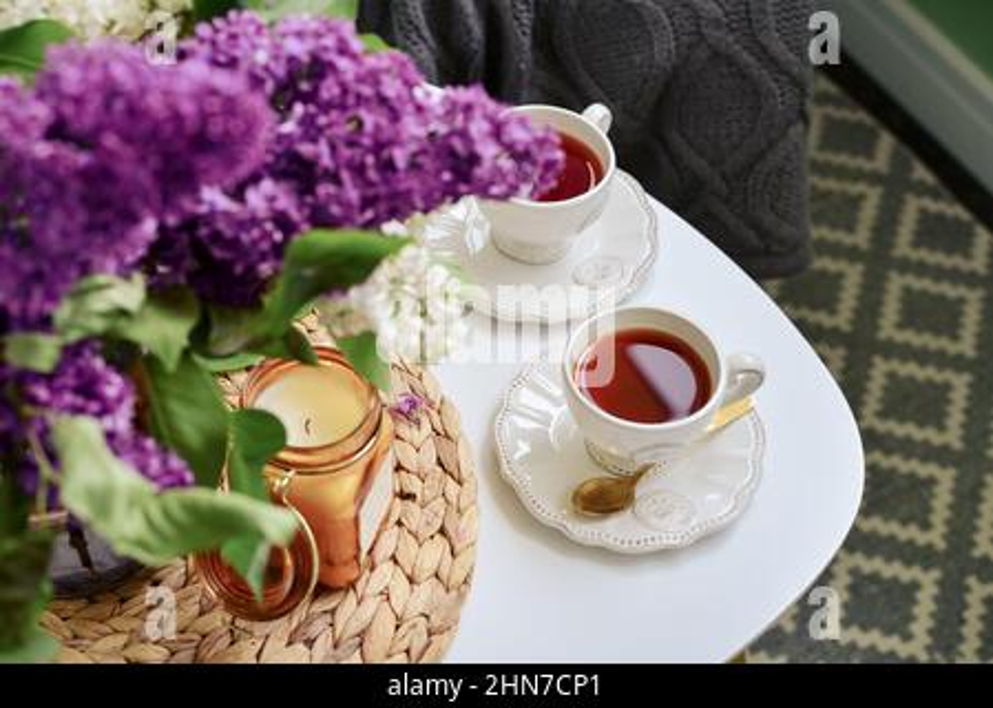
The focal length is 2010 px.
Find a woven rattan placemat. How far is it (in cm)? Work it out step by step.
Pixel: (326, 620)
Edge pixels: (60, 660), (476, 509)
Apparent size = sqrt((476 - 60)^2 + (660 - 509)^2) = 443 px
Real size: about 25.7 cm
Distance from the camera = focal length * real size / apparent size = 2010 * 25.7 / 443 = 116.6 cm
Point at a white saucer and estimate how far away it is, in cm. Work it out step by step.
Pixel: (660, 494)
Edge pixels: (496, 439), (746, 505)
Apparent size = sqrt((746 - 496)^2 + (505 - 439)^2) = 259 px
Real size: about 16.1 cm
Distance from the camera = focal length * real size / apparent size = 2010 * 16.1 / 259 = 124.9 cm
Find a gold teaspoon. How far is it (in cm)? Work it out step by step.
Pixel: (626, 485)
Edge pixels: (576, 509), (750, 401)
Apparent size = sqrt((750 - 576)^2 + (509 - 401)^2) = 205 px
Real size: about 12.5 cm
Distance from the camera = focal length * real size / apparent size = 2010 * 12.5 / 205 = 122.6 cm
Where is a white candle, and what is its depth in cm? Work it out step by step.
Pixel: (315, 403)
Edge pixels: (255, 401), (368, 405)
Apparent size = sqrt((368 - 255)^2 + (405 - 401)^2) = 113 px
Real size: about 6.4 cm
Distance from the camera = focal length * real size / apparent size = 2010 * 6.4 / 113 = 113.8 cm
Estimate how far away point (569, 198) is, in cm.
130.8
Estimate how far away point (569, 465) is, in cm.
125.5
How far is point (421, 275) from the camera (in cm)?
96.3
